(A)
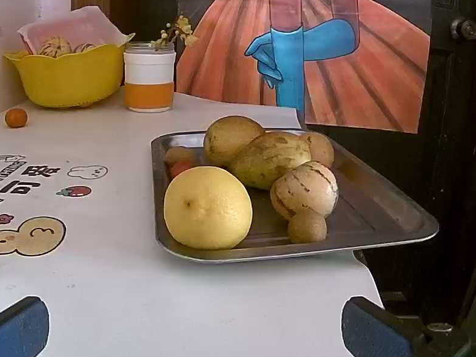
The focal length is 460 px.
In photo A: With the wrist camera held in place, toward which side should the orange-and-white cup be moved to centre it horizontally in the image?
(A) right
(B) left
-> A
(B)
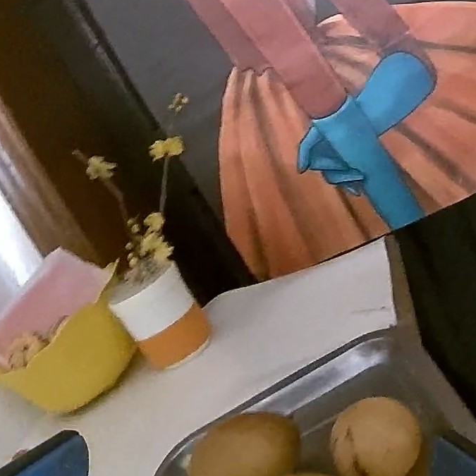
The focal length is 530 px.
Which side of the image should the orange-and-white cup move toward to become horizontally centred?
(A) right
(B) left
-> A
